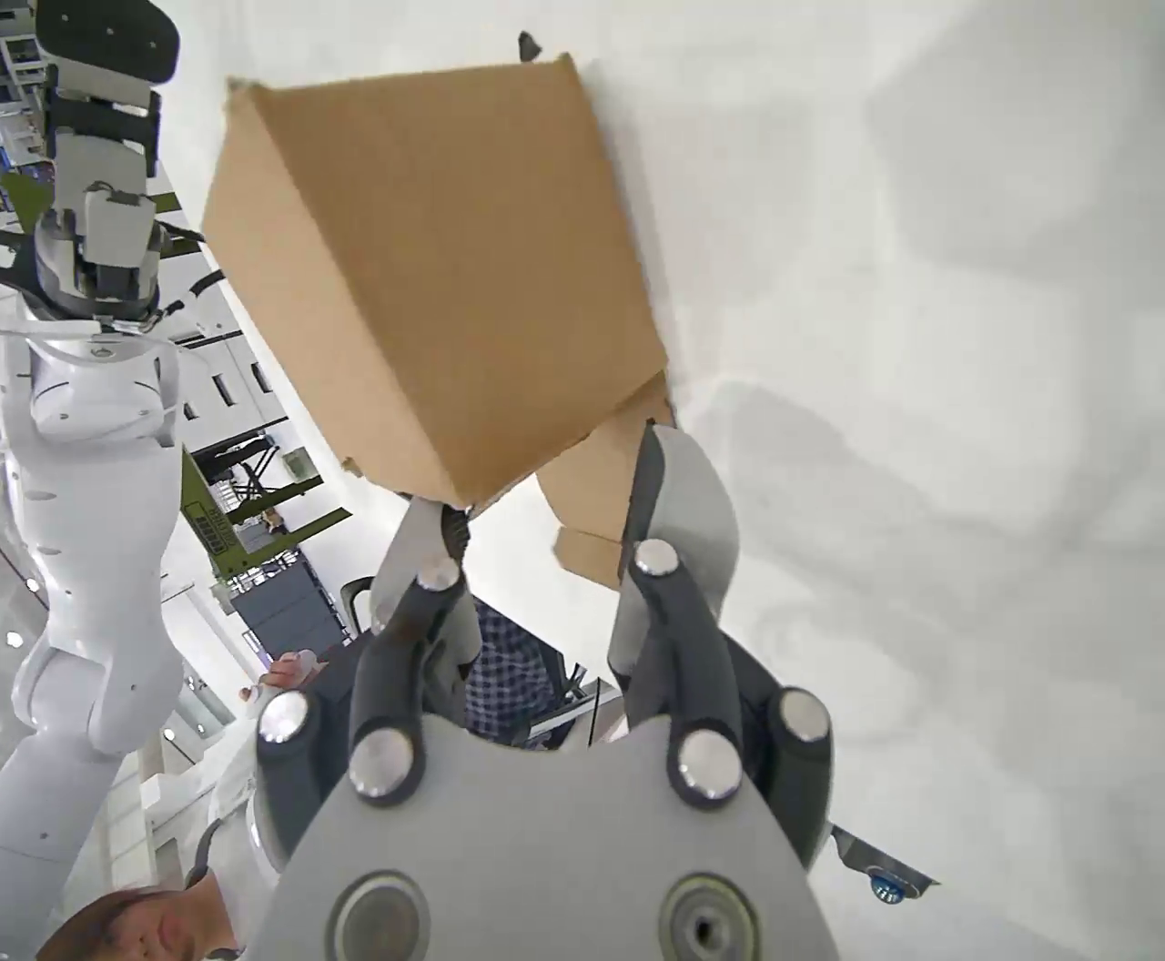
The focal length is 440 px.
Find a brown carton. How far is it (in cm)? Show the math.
Position in the image: (426, 245)
Edge pixels: (373, 79), (493, 495)
Size in the image = √((493 − 373)² + (495 − 79)²) = 433 px
Real size ≈ 8.5 cm
Depth = focal length × real size ÷ size in the image = 440 × 8.5 ÷ 433 = 8.6 cm
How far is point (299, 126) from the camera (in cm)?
7.0
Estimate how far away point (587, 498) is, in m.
0.181
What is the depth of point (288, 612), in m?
3.750
